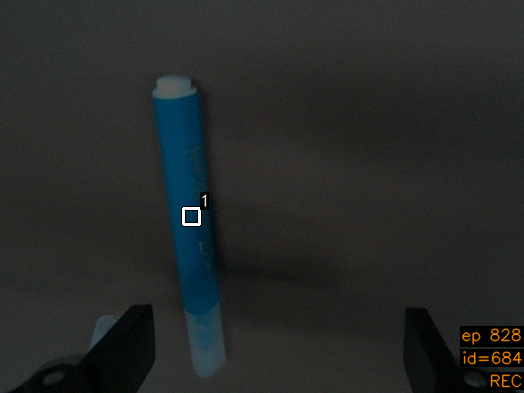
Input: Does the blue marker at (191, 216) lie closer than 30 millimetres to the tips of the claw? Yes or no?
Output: No.
